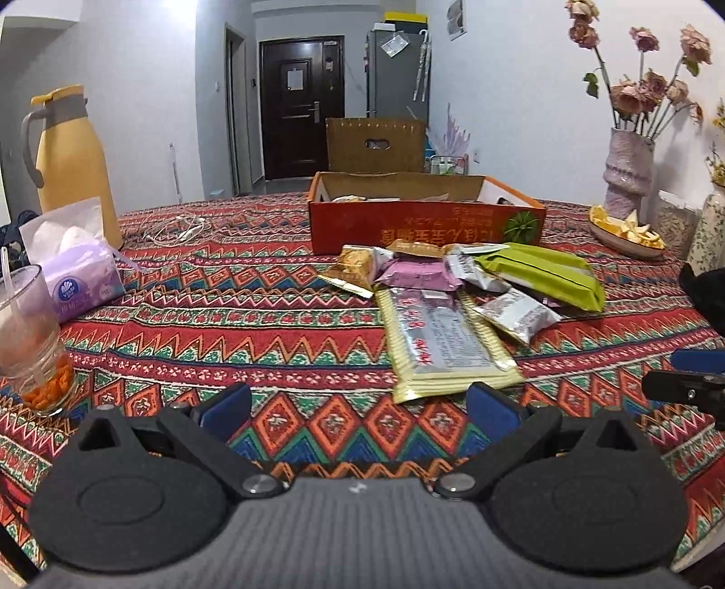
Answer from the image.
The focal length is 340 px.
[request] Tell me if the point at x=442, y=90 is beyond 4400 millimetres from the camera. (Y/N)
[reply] N.
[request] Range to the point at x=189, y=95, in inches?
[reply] 82.9 inches.
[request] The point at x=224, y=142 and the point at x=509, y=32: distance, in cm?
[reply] 281.1 centimetres.
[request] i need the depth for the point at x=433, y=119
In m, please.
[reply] 2.630 metres.
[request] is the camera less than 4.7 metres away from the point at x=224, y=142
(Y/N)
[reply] Y.
